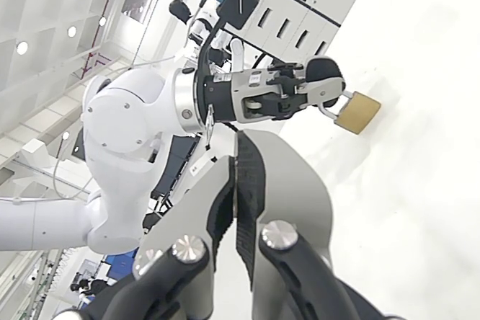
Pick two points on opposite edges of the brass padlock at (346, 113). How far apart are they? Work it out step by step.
Physical span: about 4.1 cm
Opposite edges: (340, 126), (357, 92)
Apparent span = sqrt((357 - 340)^2 + (126 - 92)^2) = 38 px
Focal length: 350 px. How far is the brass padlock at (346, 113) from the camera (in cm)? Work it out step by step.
Distance from the camera = focal length * physical span / apparent span = 350 * 4.1 / 38 = 37.8 cm
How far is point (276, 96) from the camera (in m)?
0.358
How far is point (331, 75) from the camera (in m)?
0.371
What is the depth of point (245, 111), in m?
0.377
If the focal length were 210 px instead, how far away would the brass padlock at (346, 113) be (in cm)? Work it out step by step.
Distance from the camera = focal length * physical span / apparent span = 210 * 4.1 / 38 = 22.7 cm
